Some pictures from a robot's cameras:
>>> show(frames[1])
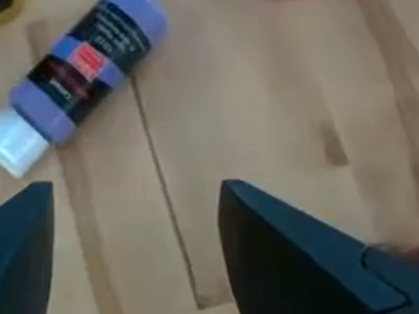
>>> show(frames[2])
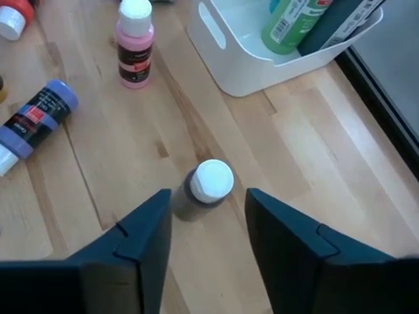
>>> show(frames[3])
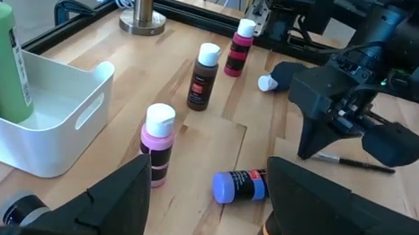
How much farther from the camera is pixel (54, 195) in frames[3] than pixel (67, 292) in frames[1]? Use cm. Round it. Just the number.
4
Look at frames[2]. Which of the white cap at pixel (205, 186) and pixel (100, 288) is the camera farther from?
white cap at pixel (205, 186)
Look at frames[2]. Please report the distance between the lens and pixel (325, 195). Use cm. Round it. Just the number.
33
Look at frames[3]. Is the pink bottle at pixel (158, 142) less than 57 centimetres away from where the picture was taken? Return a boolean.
True
